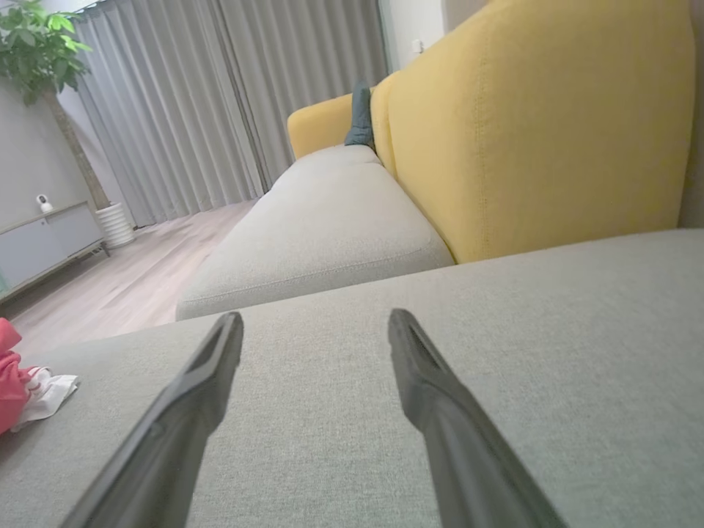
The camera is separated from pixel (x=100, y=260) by 2.822 m.
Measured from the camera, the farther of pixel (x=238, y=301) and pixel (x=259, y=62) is pixel (x=259, y=62).
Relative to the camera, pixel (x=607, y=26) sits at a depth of 0.482 m.
